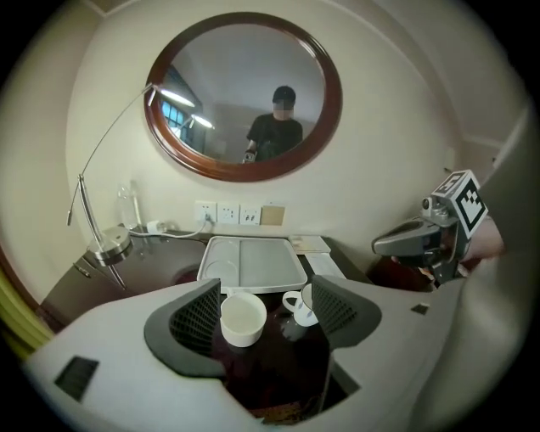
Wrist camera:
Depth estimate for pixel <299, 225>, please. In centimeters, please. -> 62
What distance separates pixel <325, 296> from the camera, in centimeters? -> 9
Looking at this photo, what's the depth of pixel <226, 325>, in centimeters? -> 16
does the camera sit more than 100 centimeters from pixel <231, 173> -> No.
